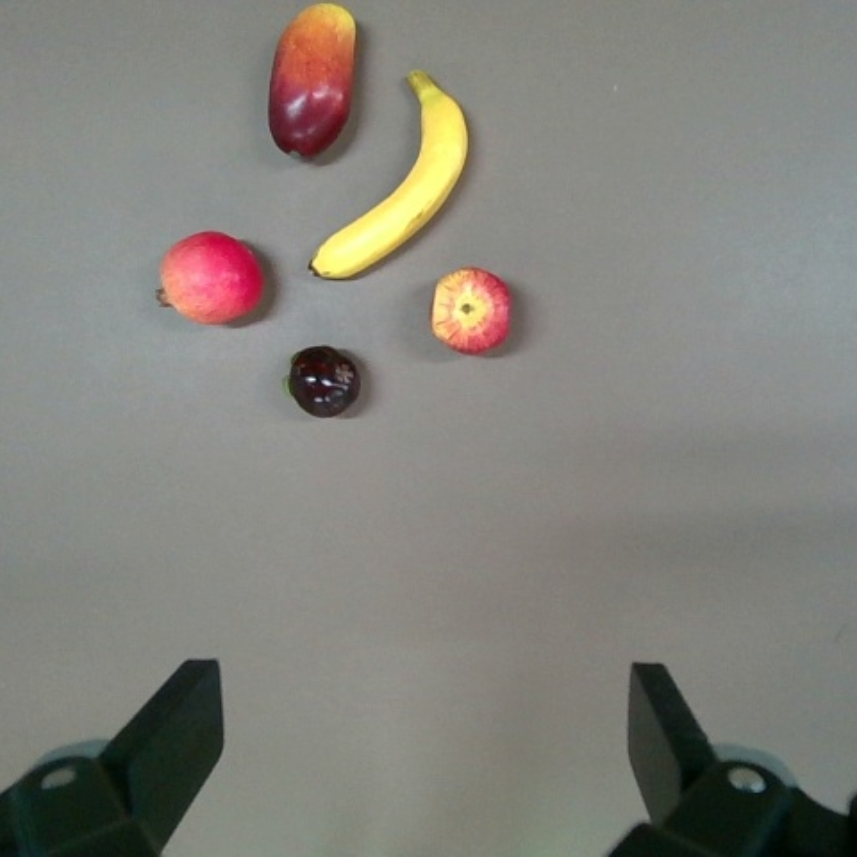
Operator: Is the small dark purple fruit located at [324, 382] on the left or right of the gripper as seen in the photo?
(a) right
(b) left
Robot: b
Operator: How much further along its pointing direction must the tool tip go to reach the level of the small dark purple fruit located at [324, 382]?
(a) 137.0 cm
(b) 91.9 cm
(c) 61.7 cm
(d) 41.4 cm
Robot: d
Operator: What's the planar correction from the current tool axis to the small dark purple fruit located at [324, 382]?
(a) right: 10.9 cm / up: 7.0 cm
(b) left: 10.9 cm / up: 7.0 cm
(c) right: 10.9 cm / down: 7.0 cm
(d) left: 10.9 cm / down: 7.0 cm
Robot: b
